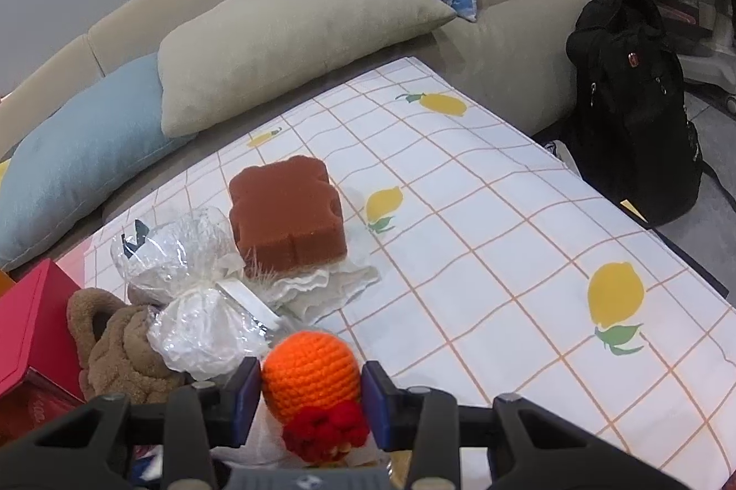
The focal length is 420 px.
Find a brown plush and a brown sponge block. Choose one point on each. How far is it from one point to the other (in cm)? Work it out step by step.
Brown plush: at (117, 357), depth ≈ 23.0 cm
Brown sponge block: at (286, 217), depth ≈ 26.2 cm
Gap across the image ≈ 13.4 cm
Depth gap = 26.2 − 23.0 = 3.2 cm
Distance = √(gap across the image² + depth gap²) = √(13.4² + 3.2²) = 13.8 cm
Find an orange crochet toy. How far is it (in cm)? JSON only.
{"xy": [311, 374], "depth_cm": 13.4}
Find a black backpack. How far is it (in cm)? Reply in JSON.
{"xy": [631, 139], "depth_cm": 50.4}
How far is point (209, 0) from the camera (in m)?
0.98
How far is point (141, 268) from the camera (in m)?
0.24
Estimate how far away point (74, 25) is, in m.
1.04
